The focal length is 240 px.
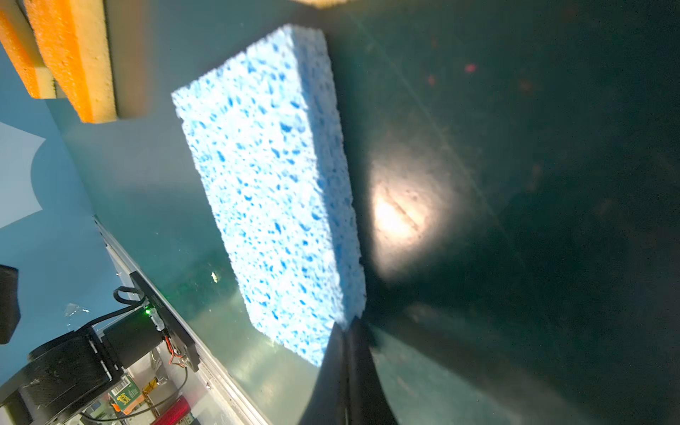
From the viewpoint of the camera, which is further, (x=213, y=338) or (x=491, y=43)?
(x=213, y=338)

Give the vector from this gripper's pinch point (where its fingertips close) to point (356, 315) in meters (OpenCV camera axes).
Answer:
(0.006, -0.009, -0.006)

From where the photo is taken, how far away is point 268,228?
0.300ft

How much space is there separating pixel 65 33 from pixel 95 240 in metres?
0.60

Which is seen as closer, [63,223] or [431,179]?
[431,179]

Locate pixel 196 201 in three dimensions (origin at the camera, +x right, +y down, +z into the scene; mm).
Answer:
(-98, 4, 160)

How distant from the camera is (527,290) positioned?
0.06 meters

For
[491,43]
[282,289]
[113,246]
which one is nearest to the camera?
[491,43]

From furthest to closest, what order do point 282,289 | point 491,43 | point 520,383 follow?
point 282,289 → point 520,383 → point 491,43

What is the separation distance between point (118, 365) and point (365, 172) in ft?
1.50

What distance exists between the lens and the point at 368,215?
8.1 cm

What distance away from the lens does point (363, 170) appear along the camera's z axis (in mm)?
76

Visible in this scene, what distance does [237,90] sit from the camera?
77 mm

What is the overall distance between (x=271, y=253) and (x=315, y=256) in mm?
24

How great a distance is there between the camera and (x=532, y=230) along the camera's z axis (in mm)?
55

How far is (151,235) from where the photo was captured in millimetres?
269

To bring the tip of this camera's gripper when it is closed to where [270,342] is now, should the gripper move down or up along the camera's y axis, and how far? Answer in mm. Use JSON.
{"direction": "down", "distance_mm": 48}

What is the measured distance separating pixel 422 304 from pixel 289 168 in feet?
0.20

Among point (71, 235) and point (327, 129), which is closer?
point (327, 129)

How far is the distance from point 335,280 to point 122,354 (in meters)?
0.43

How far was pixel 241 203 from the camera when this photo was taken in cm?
9.7

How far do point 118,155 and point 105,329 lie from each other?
0.26m

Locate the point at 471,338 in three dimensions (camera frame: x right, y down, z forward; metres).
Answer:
(0.040, 0.042, 0.074)

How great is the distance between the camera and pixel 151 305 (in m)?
0.38

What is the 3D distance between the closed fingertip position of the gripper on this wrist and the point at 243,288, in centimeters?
5.7

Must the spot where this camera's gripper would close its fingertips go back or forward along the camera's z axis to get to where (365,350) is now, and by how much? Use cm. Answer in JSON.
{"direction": "back", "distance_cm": 1.9}

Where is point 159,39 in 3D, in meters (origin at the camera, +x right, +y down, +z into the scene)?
(-0.093, -0.074, 0.120)
